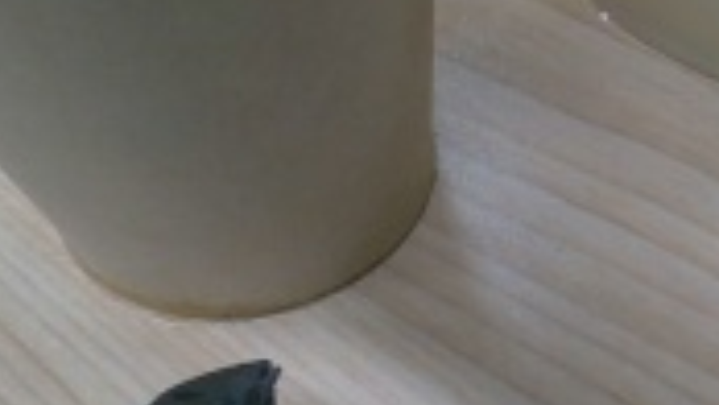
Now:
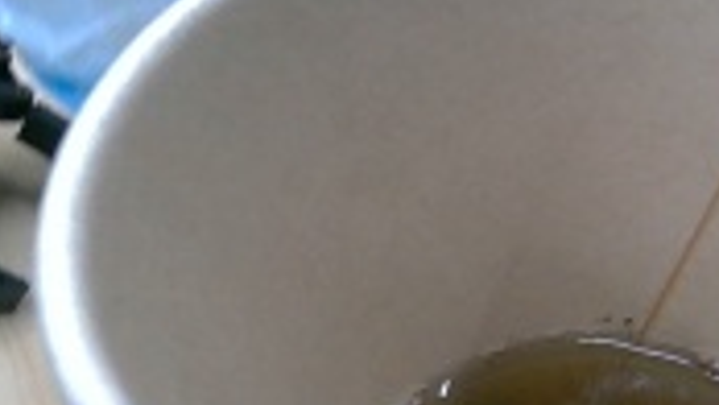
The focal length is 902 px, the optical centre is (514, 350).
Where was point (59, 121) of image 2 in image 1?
out of view
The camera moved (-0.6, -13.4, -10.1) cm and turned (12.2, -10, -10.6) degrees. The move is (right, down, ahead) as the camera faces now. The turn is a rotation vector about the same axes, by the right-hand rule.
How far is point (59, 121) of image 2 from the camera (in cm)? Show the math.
Match in image 1: out of view, so can't triangulate
Depth ≈ 42.4 cm
